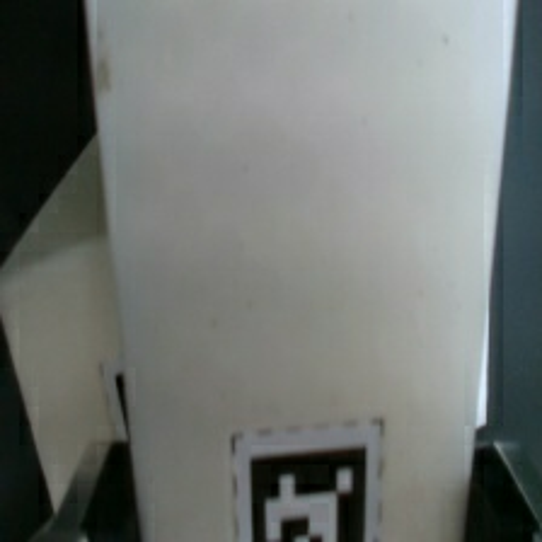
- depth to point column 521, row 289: 27.6 centimetres
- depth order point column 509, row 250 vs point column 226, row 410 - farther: point column 509, row 250
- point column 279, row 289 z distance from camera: 6.5 centimetres
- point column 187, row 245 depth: 6.3 centimetres
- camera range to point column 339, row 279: 6.5 centimetres
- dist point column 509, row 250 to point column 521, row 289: 2.2 centimetres
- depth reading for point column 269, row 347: 6.6 centimetres
